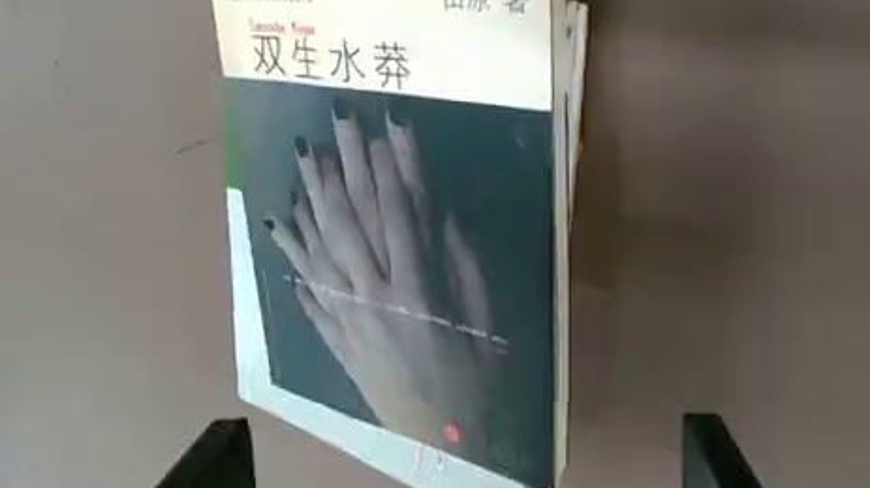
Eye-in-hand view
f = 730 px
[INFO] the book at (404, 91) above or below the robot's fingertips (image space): above
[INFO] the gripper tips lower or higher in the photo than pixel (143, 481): higher
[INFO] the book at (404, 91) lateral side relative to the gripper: left
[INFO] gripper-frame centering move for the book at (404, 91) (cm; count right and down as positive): [-3.4, -6.8]
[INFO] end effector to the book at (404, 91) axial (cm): 13.2
